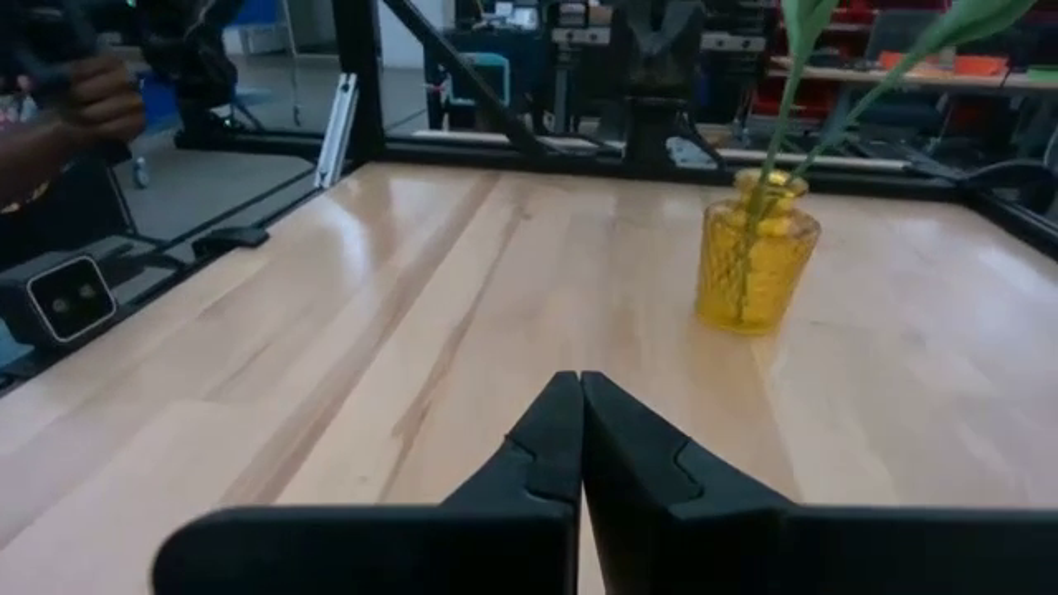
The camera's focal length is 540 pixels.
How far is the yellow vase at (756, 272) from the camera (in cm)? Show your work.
Physical span ≈ 9.7 cm
Edge pixels: (751, 334), (764, 189)
Apparent span = √((764 - 751)² + (334 - 189)²) = 146 px
Distance from the camera = focal length × physical span / apparent span = 540 × 9.7 / 146 = 35.9 cm
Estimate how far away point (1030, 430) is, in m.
0.287
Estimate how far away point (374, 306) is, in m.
0.383
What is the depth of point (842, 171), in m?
0.652
